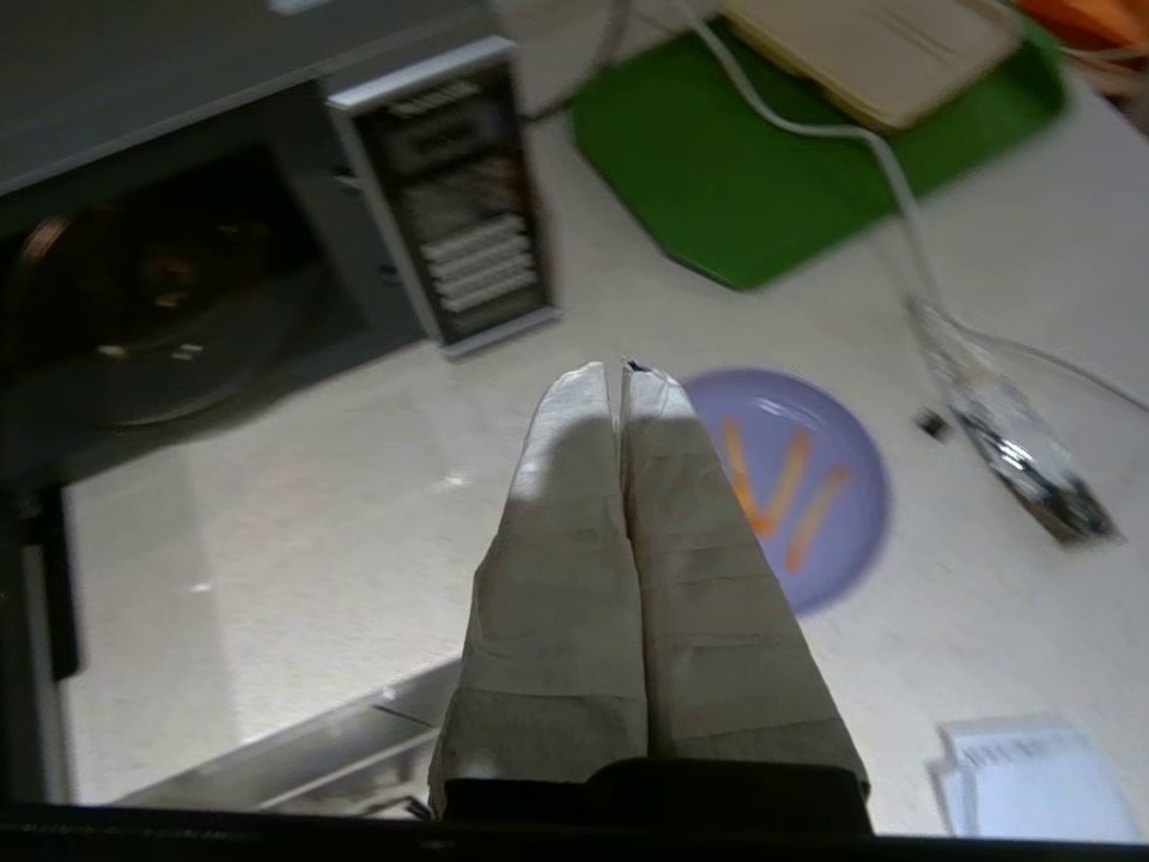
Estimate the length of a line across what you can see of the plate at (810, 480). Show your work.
Real span ≈ 17.4 cm
Edge pixels: (756, 369), (859, 579)
Apparent span = sqrt((859 - 756)^2 + (579 - 369)^2) = 234 px
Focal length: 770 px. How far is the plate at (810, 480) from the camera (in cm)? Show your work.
Distance = focal length * real span / apparent span = 770 * 17.4 / 234 = 57.3 cm
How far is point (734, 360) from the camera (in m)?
0.625
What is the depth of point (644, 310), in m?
0.655
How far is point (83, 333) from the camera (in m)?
0.643
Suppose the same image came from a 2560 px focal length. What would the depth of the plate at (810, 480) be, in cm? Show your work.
Distance = focal length * real span / apparent span = 2560 * 17.4 / 234 = 190.4 cm
